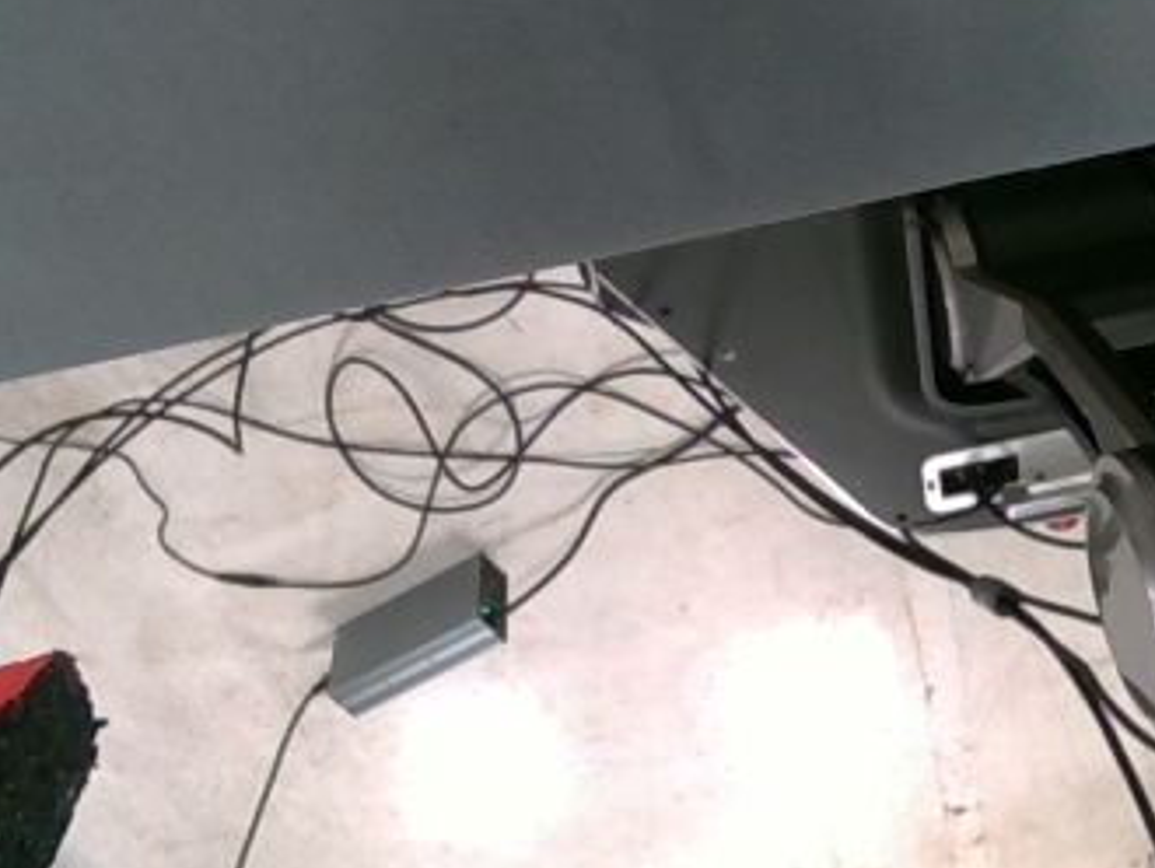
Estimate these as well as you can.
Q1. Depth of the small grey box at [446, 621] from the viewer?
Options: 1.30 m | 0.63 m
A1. 1.30 m

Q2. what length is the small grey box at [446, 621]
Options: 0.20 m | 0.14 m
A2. 0.20 m

